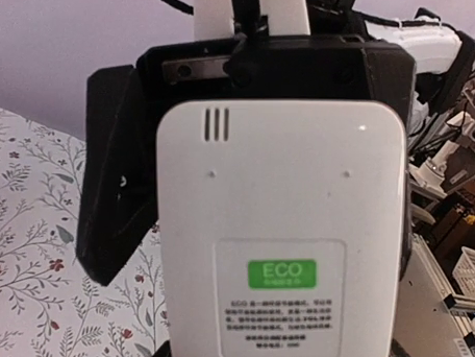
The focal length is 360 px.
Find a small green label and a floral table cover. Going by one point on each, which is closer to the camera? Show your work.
Small green label: at (271, 274), depth ≈ 7.5 cm
Floral table cover: at (46, 343), depth ≈ 27.4 cm
Comparison: 7.5 < 27.4
Closer to the camera: small green label
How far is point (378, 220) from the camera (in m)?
0.07
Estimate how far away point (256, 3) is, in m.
0.13
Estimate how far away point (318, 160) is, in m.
0.07
